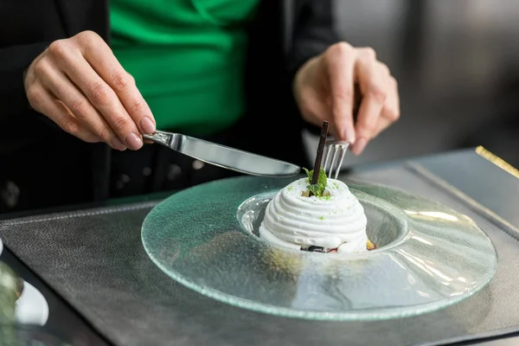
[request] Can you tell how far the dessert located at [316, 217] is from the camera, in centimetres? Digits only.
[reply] 95.2
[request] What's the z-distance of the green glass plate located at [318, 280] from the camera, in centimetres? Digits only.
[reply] 88.6
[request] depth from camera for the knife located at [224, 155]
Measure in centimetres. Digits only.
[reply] 103.0
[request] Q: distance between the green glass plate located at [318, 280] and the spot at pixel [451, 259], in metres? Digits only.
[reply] 0.113
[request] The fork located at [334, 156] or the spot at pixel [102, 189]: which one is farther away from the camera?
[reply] spot at pixel [102, 189]
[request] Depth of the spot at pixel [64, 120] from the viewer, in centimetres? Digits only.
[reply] 104.3
